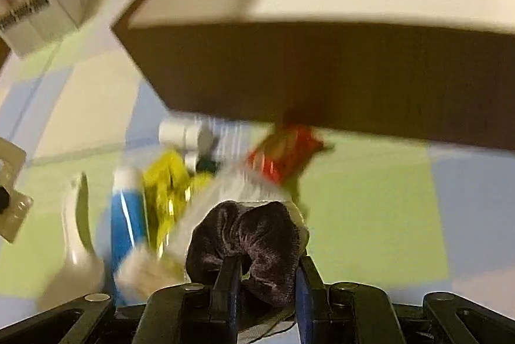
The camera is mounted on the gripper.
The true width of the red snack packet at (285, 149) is 3.6 cm.
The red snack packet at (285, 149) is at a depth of 33.4 cm.
